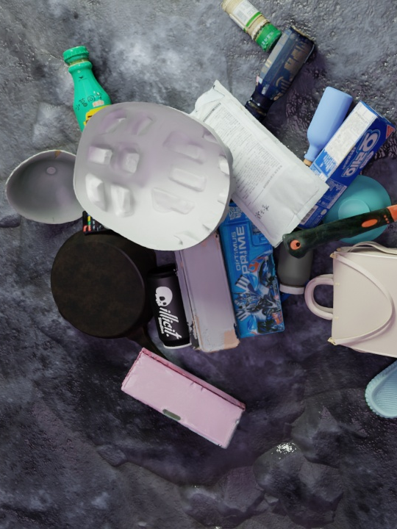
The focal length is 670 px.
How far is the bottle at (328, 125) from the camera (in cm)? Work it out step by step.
Edge pixels: (340, 90), (307, 165)
Actual span ≈ 13.7 cm
Span in pixels = sqrt((340 - 307)^2 + (165 - 90)^2) = 82 px
Distance from the camera = focal length * actual span / span in pixels = 670 * 13.7 / 82 = 111.9 cm
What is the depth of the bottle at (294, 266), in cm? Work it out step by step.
Edge pixels: (282, 244), (282, 293)
Actual span ≈ 8.6 cm
Span in pixels = 293 - 244 = 49 px
Distance from the camera = focal length * actual span / span in pixels = 670 * 8.6 / 49 = 117.6 cm
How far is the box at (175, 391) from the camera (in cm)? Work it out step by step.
Edge pixels: (130, 367), (235, 427)
Actual span ≈ 23.0 cm
Span in pixels = sqrt((235 - 130)^2 + (427 - 367)^2) = 121 px
Distance from the camera = focal length * actual span / span in pixels = 670 * 23.0 / 121 = 127.4 cm
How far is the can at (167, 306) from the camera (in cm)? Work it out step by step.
Edge pixels: (159, 266), (177, 348)
Actual span ≈ 15.8 cm
Span in pixels = sqrt((177 - 159)^2 + (348 - 266)^2) = 84 px
Distance from the camera = focal length * actual span / span in pixels = 670 * 15.8 / 84 = 126.0 cm
